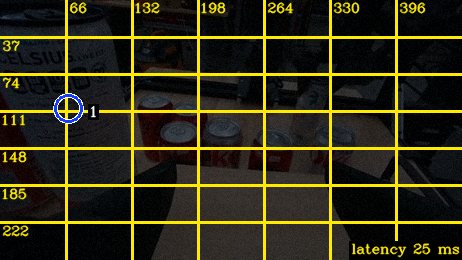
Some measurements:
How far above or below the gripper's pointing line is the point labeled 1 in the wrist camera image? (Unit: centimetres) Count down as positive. -2.6
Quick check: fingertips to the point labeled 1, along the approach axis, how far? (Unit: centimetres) 1.9
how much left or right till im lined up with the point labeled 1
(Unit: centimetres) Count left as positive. 9.4
